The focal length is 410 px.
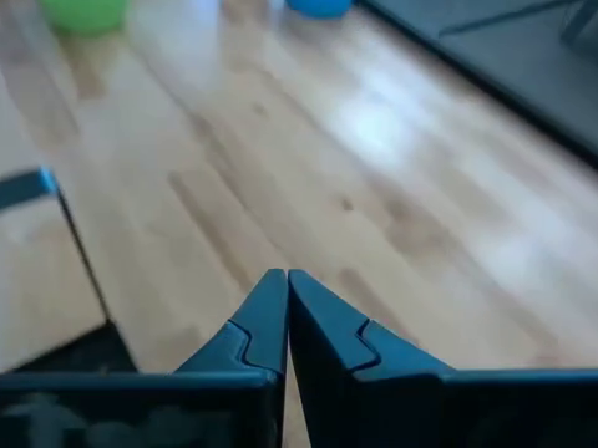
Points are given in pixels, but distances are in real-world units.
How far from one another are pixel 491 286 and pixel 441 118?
0.216 meters

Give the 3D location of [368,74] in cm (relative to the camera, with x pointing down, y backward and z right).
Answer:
(-18.6, -51.1, 8.4)

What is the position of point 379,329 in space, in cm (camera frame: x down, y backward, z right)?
(1.9, -7.5, 1.4)

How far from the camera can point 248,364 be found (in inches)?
2.36

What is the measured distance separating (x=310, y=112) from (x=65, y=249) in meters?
0.280

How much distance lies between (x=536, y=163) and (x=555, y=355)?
0.223 meters

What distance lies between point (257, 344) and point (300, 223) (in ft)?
0.924

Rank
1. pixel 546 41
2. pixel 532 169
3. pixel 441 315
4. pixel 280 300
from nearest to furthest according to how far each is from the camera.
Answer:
pixel 280 300
pixel 441 315
pixel 532 169
pixel 546 41

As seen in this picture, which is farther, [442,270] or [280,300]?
[442,270]

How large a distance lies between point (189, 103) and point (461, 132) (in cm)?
30.0

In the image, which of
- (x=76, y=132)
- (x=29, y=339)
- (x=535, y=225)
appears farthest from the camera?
(x=535, y=225)

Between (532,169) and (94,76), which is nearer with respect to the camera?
(94,76)

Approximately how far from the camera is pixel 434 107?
1.604ft

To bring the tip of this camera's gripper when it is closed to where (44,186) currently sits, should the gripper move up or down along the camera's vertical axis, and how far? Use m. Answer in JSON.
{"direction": "up", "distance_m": 0.032}

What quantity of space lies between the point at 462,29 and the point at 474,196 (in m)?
2.675

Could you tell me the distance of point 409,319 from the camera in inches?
12.29

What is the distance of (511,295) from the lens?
1.129 ft

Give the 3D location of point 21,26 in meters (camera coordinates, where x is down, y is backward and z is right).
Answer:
(-0.236, -0.447, -0.331)

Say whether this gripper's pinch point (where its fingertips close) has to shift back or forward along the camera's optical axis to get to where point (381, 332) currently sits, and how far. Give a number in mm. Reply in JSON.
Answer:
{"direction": "back", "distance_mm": 37}

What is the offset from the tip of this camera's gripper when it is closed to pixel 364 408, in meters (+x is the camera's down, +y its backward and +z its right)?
(0.008, 0.052, 0.010)

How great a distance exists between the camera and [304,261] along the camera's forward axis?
1.065 feet

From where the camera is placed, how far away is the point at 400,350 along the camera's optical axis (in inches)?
2.64

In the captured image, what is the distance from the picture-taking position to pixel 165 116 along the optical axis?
39.7 cm

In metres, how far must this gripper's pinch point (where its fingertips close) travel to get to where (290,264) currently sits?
0.211

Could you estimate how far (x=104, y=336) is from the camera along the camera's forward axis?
0.832 ft

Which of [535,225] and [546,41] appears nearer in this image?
[535,225]

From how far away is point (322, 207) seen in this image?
1.192 ft
